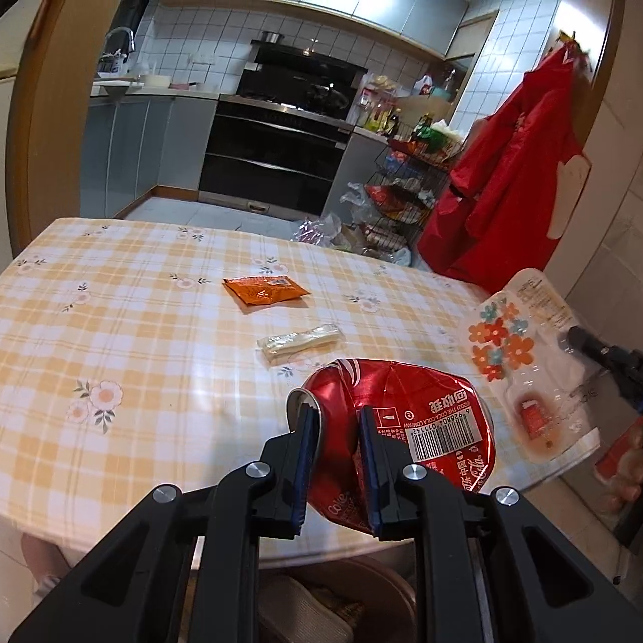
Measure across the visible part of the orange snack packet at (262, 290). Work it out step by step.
Physical size ≈ 11.9 cm
Opposite edges: (231, 290), (306, 290)
Size in the image = 306 - 231 = 75 px
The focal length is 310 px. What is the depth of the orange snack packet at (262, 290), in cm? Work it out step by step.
Distance from the camera = focal length · physical size / size in the image = 310 · 11.9 / 75 = 49.2 cm
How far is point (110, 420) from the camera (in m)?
0.232
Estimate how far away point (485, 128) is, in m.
0.715
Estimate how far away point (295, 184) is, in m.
1.915
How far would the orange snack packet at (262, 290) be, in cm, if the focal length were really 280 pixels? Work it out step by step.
Distance from the camera = focal length · physical size / size in the image = 280 · 11.9 / 75 = 44.4 cm
